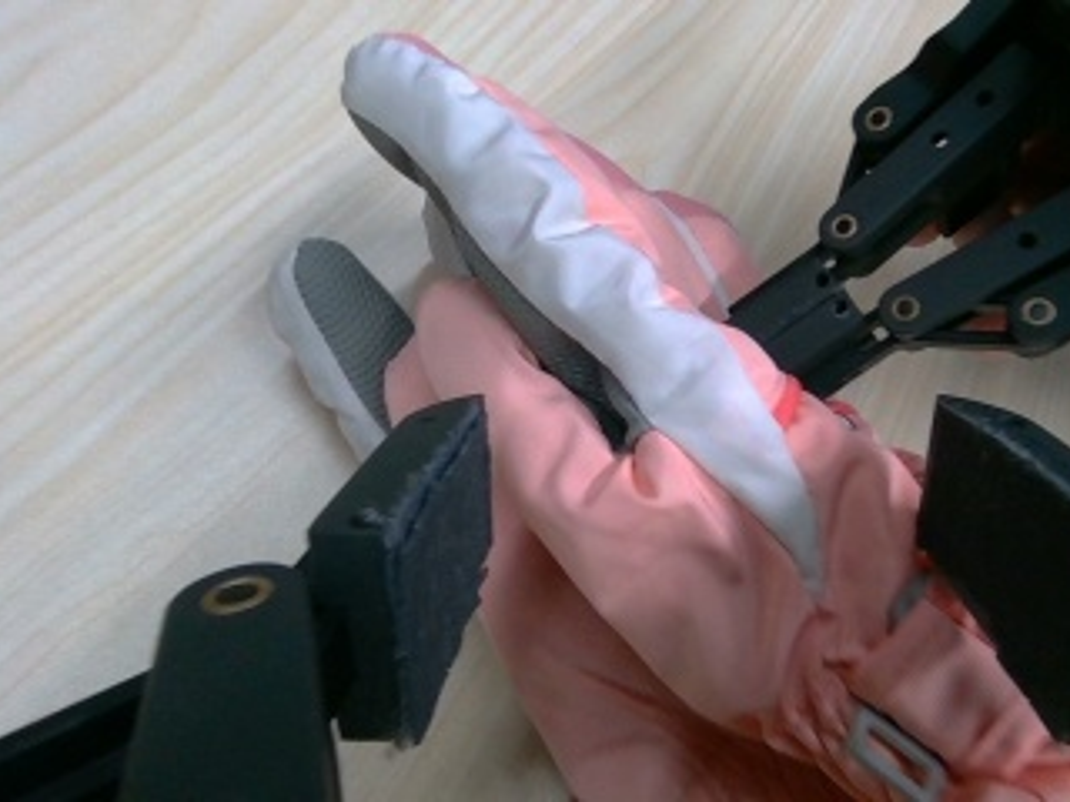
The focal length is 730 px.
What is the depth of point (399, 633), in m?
0.07
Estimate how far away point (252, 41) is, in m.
0.21
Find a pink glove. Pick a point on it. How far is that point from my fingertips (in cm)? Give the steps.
Where the fingertips would meet: at (707, 449), depth ≈ 11.4 cm
Pink glove: at (720, 616), depth ≈ 10.9 cm
Forward = object depth - fingertip depth = 10.9 - 11.4 = -0.5 cm
Right of the fingertips ≈ 0.2 cm
Down from the fingertips ≈ 2.5 cm
Total distance = √(forward² + right² + down²) = √((-0.5)² + 0.2² + 2.5²) = 2.6 cm
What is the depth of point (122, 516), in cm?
15.1
